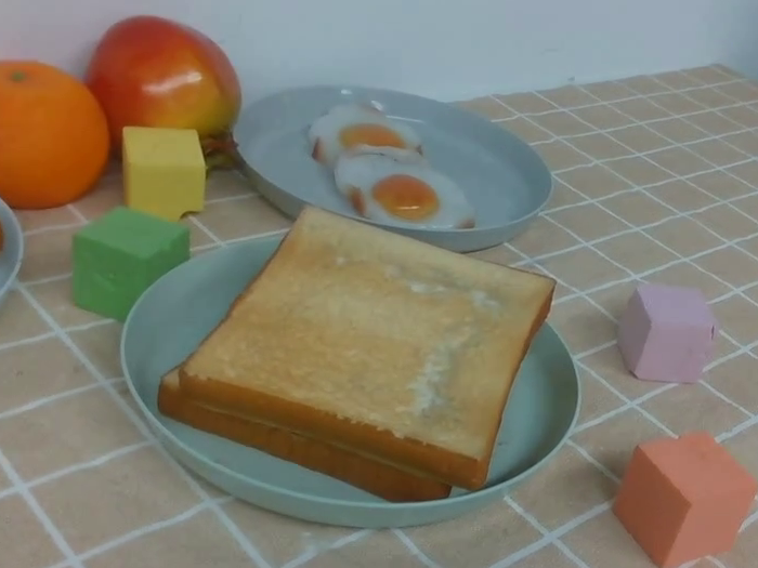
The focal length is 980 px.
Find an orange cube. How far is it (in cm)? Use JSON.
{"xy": [683, 497], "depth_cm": 34.6}
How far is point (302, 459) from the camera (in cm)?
35.9
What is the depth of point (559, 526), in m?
0.370
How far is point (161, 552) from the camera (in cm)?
31.9
